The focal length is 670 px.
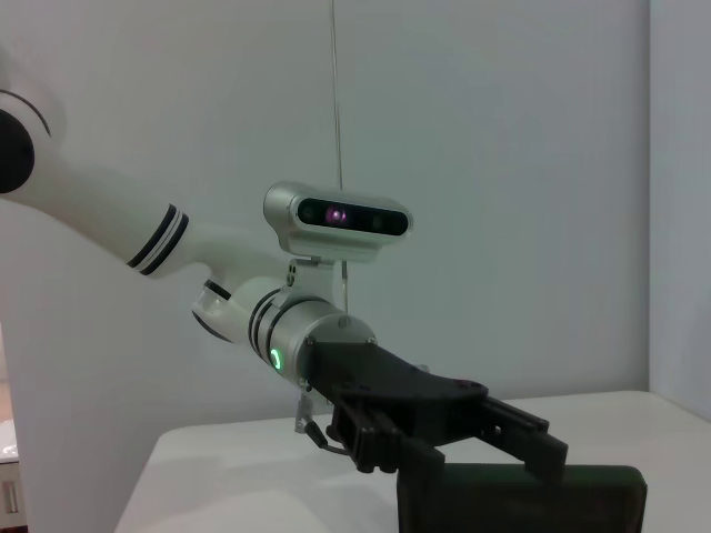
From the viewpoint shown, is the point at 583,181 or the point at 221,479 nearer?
the point at 221,479

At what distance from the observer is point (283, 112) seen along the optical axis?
2.462 ft

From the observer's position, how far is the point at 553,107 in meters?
0.793

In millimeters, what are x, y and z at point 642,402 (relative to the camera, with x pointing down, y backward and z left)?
(163, -820, -338)

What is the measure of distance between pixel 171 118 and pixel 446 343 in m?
0.412

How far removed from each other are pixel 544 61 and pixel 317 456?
20.15 inches

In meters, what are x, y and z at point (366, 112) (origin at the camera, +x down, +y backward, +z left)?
(-0.176, -0.763, -0.003)

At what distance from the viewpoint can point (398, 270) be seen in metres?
0.800

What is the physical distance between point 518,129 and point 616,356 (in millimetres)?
317

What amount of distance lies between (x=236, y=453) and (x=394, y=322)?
23.7 cm

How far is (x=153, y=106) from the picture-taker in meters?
0.732

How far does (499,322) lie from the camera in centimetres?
83.1

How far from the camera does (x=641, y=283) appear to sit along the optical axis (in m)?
0.847

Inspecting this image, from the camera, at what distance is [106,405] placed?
0.779 meters

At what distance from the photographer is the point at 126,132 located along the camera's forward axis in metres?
0.732

